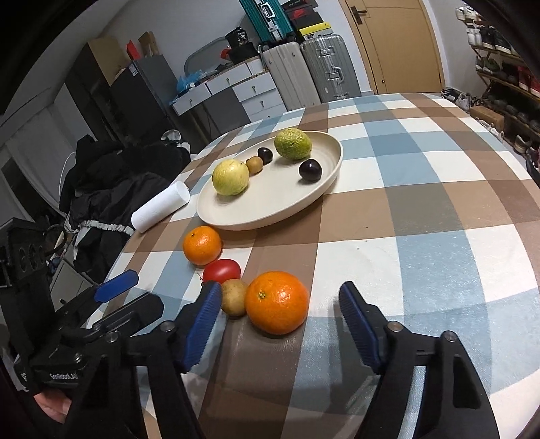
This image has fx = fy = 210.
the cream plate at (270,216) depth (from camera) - 7.1 inches
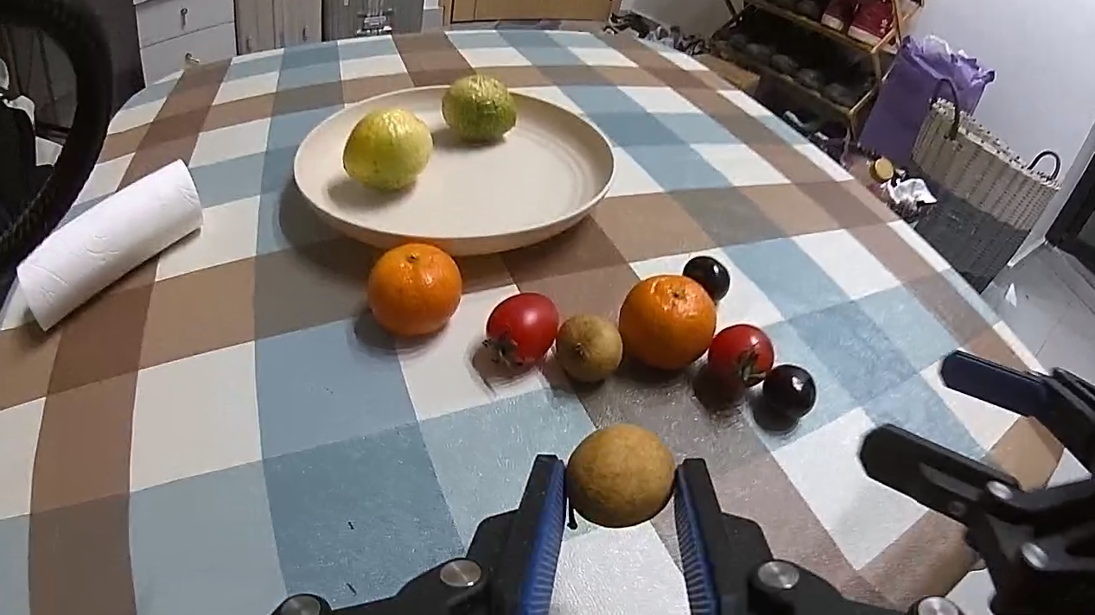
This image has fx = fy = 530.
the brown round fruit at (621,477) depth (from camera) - 4.6 inches
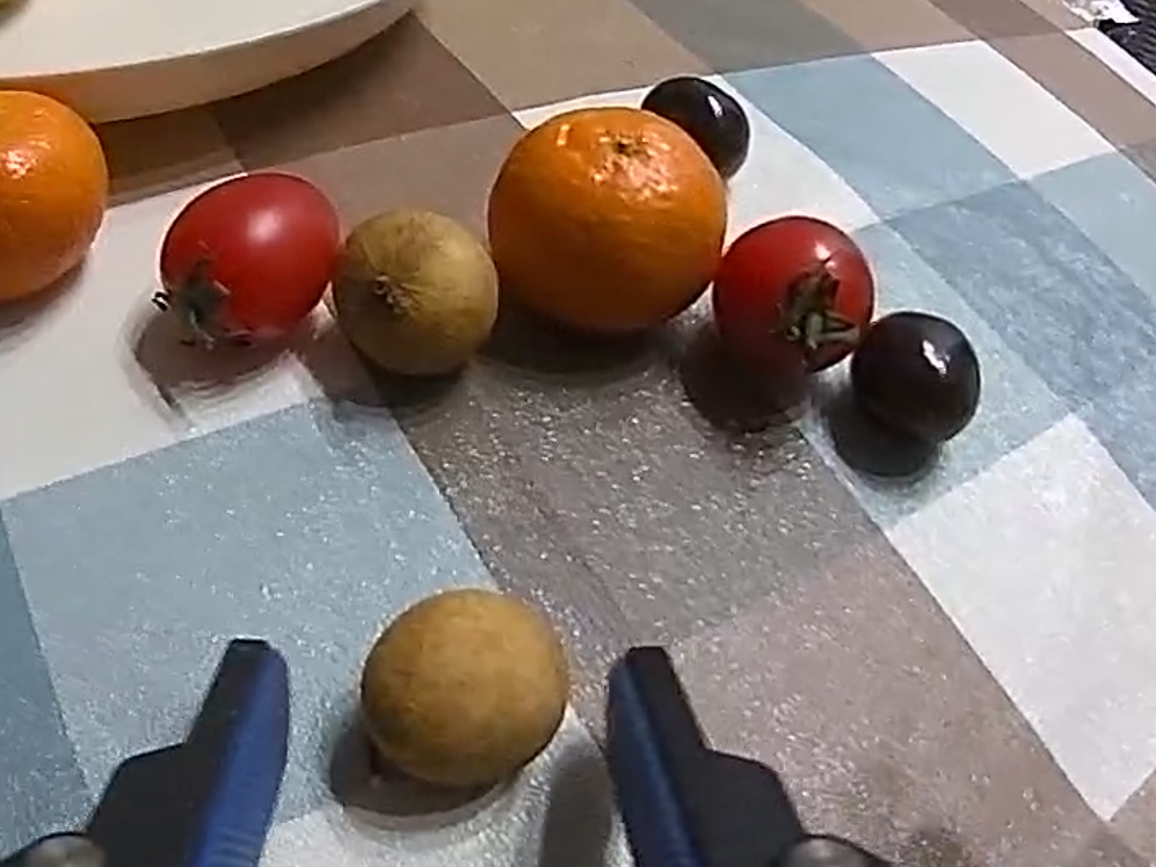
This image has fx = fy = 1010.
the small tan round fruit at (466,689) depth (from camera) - 4.6 inches
